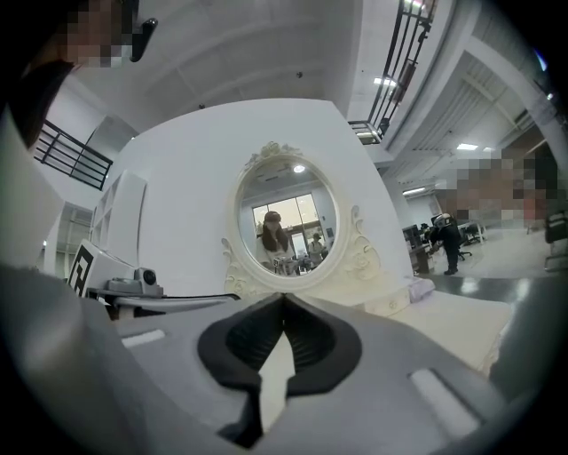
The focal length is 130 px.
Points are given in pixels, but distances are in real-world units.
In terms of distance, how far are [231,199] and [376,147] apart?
3107 mm

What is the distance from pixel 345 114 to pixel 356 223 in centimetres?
486.9

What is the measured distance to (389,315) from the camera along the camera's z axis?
1.047 ft

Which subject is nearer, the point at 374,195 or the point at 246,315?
the point at 246,315

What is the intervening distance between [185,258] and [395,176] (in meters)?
4.759

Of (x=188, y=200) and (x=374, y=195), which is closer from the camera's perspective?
(x=374, y=195)

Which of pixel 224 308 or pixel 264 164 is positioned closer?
pixel 224 308

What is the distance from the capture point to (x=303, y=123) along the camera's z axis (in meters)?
0.701

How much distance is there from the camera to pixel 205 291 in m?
0.559

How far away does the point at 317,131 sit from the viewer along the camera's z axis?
0.674 metres

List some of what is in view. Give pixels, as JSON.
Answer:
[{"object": "mirror", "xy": [288, 227]}]

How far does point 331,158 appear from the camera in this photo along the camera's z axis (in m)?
0.618

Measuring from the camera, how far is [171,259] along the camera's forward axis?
0.646m

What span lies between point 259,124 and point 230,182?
1.521 ft

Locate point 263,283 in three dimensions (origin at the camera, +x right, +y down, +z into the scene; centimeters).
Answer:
(-8.6, 22.5, 51.7)

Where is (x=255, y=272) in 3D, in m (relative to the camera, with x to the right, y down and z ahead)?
(-0.121, 0.185, 0.531)

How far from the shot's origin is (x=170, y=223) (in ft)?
2.298

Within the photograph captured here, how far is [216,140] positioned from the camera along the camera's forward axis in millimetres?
779
